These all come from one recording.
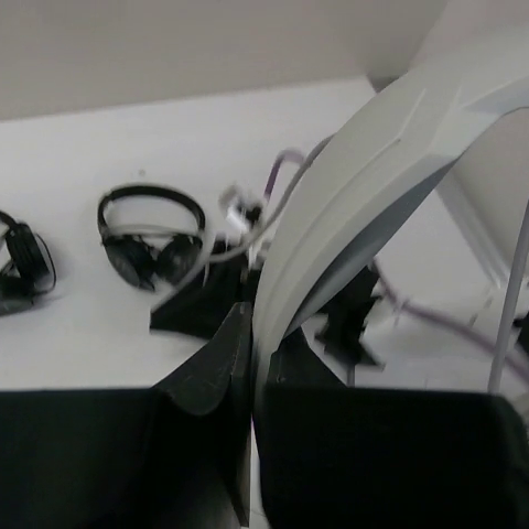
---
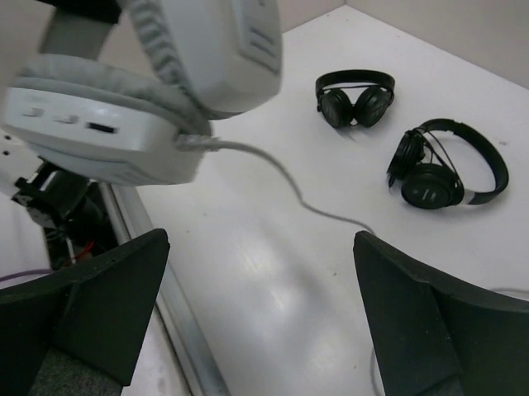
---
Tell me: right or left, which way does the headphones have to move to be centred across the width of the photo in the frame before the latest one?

right

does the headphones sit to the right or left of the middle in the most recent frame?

right

